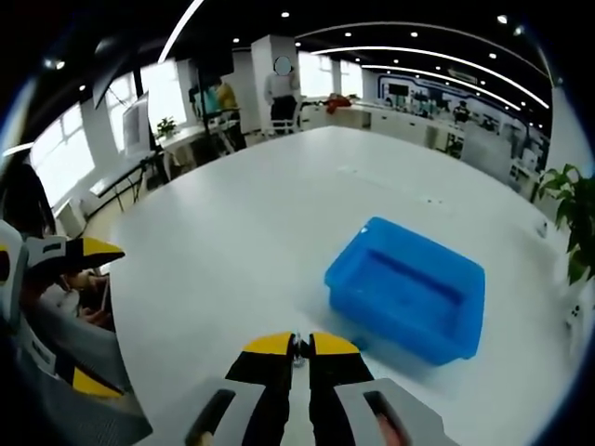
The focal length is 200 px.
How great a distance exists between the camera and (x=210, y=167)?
589 mm

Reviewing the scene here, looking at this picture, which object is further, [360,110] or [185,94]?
[185,94]

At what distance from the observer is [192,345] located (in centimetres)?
17.1

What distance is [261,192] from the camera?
41.2 cm

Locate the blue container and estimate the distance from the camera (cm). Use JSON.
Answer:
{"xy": [406, 289], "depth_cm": 21.0}

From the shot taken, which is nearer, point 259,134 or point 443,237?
point 443,237

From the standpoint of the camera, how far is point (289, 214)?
0.344m

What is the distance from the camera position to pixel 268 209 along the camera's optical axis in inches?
14.18

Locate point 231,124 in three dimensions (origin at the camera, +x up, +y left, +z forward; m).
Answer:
(1.206, 0.738, 1.793)

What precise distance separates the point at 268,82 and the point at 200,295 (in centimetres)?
265.9

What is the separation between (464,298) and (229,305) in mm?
297

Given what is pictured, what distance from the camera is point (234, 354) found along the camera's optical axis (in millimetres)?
167

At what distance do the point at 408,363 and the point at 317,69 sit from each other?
598.3cm

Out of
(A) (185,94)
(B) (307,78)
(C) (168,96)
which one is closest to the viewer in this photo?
(C) (168,96)

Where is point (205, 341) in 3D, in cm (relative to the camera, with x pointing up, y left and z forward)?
(-11.6, 10.4, 17.7)

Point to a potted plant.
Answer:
(576, 224)

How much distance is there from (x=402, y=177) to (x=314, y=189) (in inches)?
9.54

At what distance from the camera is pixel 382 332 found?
16.8 cm

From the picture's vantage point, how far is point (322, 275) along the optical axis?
0.793ft
